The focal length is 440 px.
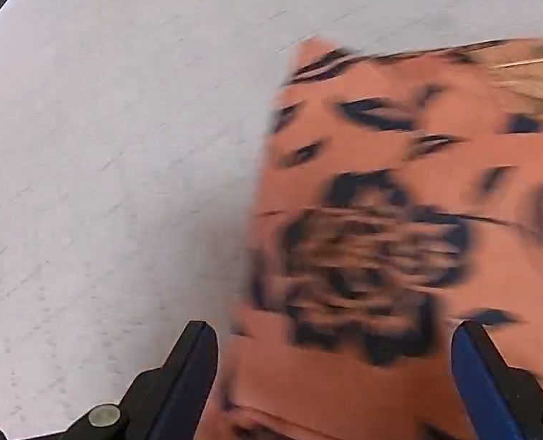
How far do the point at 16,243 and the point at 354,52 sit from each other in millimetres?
195

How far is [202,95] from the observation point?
211mm

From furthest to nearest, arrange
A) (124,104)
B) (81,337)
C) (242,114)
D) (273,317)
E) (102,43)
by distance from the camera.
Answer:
(102,43) → (124,104) → (242,114) → (81,337) → (273,317)

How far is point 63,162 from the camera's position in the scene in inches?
8.59

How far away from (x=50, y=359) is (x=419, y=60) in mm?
204

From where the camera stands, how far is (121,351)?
0.516 feet

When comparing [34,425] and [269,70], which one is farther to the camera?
[269,70]

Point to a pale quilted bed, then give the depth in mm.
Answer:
[81, 188], 204 mm

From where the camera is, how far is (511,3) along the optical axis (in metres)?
0.194

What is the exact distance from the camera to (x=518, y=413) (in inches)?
2.72

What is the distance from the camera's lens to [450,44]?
0.616ft

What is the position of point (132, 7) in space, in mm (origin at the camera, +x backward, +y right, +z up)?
(-279, -103, 150)

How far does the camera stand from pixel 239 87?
0.679ft

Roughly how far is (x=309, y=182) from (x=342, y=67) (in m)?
0.064

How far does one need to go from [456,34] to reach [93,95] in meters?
0.203

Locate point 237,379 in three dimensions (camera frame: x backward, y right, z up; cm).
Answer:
(-13.5, -1.2, -5.1)

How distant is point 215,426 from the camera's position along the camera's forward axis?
0.130 metres

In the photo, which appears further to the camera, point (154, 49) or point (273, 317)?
point (154, 49)
